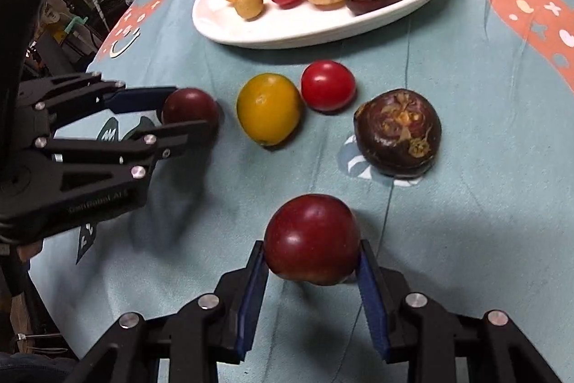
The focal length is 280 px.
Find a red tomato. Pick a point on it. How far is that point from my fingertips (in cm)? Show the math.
Where the fingertips would meet: pixel (315, 254), depth ~ 12.9 cm
Red tomato: pixel (329, 85), depth ~ 14.8 cm
Forward = object depth - fingertip depth = 14.8 - 12.9 = 1.9 cm
Right of the fingertips ~ 0.8 cm
Down from the fingertips ~ -8.7 cm
Straight-line distance = sqrt(forward**2 + right**2 + down**2) = sqrt(1.9**2 + 0.8**2 + (-8.7)**2) = 8.9 cm
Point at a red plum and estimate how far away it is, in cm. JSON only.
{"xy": [312, 247], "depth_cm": 9.8}
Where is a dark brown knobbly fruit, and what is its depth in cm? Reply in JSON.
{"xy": [398, 130], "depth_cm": 12.4}
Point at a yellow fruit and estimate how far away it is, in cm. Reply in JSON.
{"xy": [270, 108], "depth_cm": 14.3}
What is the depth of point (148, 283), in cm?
16.3
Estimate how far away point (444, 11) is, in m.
0.165
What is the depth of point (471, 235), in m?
0.119
